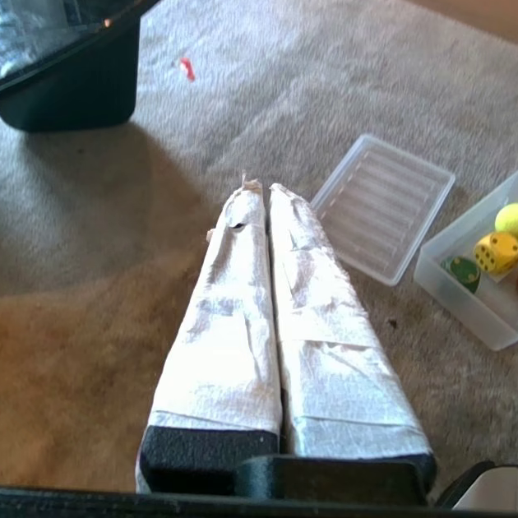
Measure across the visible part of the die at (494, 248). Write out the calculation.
Physical size ≈ 6.0 cm
Endpoints: (484, 237), (511, 268)
Apparent size = √((511 − 484)² + (268 − 237)²) = 41 px
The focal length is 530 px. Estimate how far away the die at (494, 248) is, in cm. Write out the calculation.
Depth = focal length × physical size ÷ apparent size = 530 × 6.0 ÷ 41 = 77.6 cm
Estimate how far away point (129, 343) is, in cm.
77.6
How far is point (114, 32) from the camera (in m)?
0.495
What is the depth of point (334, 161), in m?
0.978
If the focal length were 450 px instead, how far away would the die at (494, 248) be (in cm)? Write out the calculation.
Depth = focal length × physical size ÷ apparent size = 450 × 6.0 ÷ 41 = 65.9 cm
